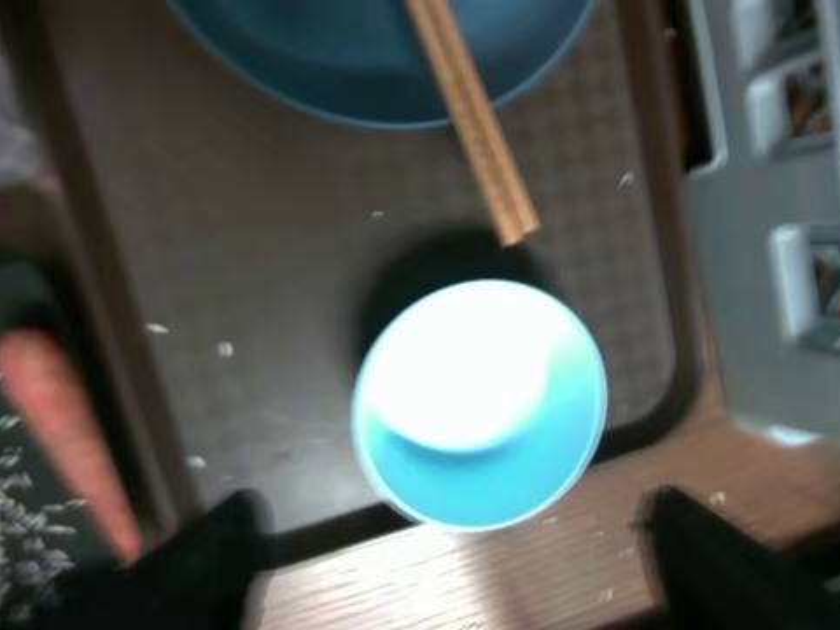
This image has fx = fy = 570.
Determine the axial distance between the fingertips and the carrot. Answer in centimeters. Just the number.
Answer: 12.7
How far does the light blue bowl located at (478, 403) sit to either side of the jaws in centimeters? Just the number. Count right as positive.
Answer: 1.6
Is the serving tray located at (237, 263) left or right of the gripper, and by how much in centimeters? Just the number. Positive means right.
Answer: -10.3
If the gripper were to line up with the carrot, would it shift left or right?
Answer: left
tcp to the light blue bowl along the approach axis, how far
Answer in centimeters. Just the number.
Answer: 18.7
Is the serving tray beyond where the jaws end up after a 8cm advance along their pointing direction? Yes or no?
Answer: Yes.
